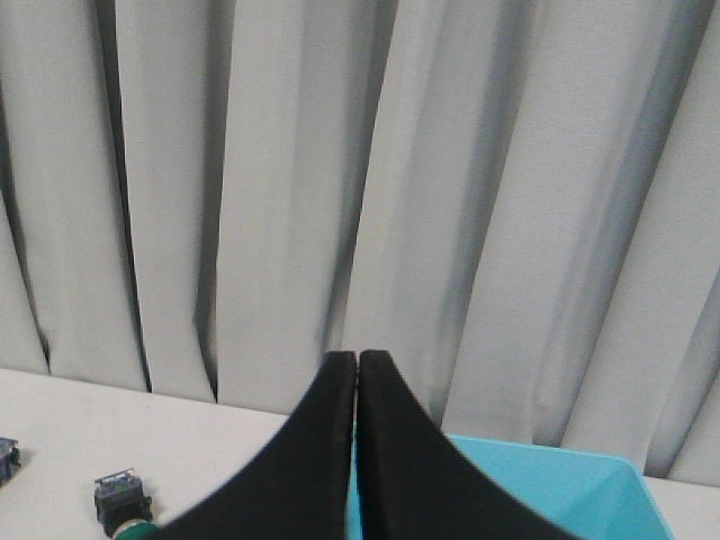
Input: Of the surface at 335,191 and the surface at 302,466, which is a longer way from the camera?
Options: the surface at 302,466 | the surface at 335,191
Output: the surface at 335,191
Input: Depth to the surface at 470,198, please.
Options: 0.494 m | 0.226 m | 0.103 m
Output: 0.494 m
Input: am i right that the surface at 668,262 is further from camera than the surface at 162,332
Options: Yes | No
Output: No
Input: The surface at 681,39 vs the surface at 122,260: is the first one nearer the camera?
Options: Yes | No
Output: Yes
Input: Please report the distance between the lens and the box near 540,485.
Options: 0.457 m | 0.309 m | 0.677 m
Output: 0.457 m
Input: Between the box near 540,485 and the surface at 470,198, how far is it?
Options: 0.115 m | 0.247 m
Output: 0.247 m
